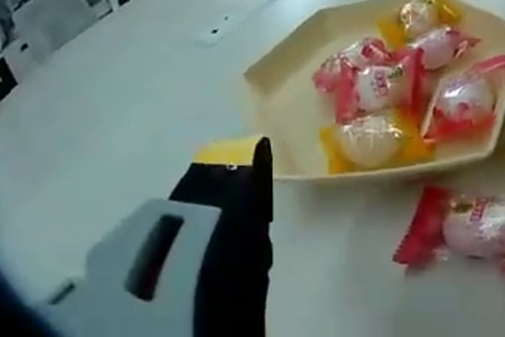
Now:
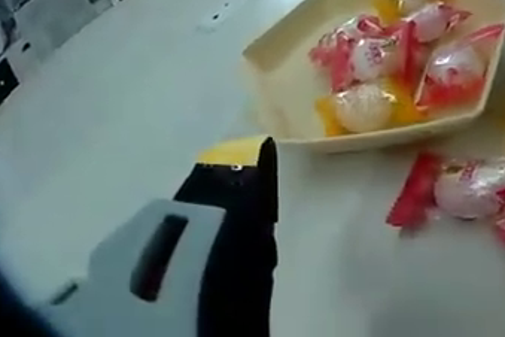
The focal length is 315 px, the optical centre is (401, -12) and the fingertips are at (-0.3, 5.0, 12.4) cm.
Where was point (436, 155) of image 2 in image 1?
[444, 189]
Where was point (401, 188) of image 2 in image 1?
[408, 226]
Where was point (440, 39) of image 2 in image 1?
[447, 66]
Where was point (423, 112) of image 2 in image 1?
[431, 146]
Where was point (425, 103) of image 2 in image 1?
[433, 136]
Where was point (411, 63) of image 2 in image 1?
[418, 92]
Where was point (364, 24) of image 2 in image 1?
[368, 50]
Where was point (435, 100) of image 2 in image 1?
[444, 133]
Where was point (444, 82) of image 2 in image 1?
[454, 117]
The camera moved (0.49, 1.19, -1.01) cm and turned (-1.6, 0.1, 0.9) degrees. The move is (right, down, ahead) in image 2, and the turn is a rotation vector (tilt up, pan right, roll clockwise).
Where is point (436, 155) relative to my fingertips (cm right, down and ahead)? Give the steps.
In image 1: (444, 189)
Lens distortion: too large to triangulate
Estimated depth ≈ 15.9 cm
Right of the camera ≈ 2.0 cm
Down from the camera ≈ 9.4 cm
From the fingertips = (right, down, depth) − fingertips = (2.0, 9.4, 15.9) − (-0.3, 5.0, 12.4) = (2.3, 4.4, 3.5) cm
Between the fingers? no
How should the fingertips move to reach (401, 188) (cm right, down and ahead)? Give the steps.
In image 1: (408, 226)
Lens distortion: too large to triangulate
Estimated depth ≈ 14.3 cm
Right of the camera ≈ 0.0 cm
Down from the camera ≈ 10.7 cm
From the fingertips = (right, down, depth) − fingertips = (0.0, 10.7, 14.3) − (-0.3, 5.0, 12.4) = (0.3, 5.7, 1.9) cm
Between the fingers? no
